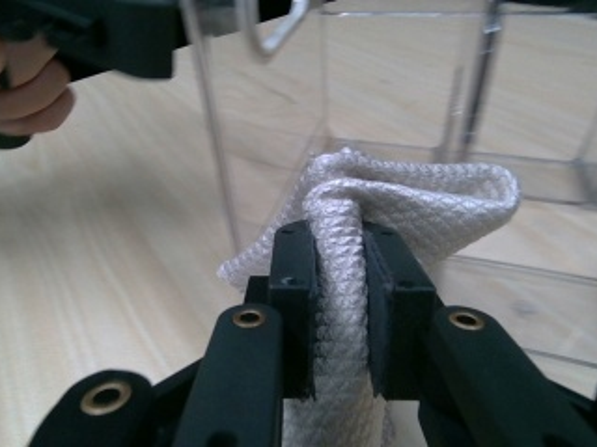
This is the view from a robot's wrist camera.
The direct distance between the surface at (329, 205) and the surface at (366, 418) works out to 0.048 m.
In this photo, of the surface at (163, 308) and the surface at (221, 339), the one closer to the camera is the surface at (221, 339).
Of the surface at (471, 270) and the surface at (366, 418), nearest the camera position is the surface at (366, 418).
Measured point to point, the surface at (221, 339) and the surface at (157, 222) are 0.190 m apart.
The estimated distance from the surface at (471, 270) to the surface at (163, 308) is 0.149 m.
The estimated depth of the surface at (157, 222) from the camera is 0.237 m.
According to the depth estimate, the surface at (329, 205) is 0.100 m from the camera.
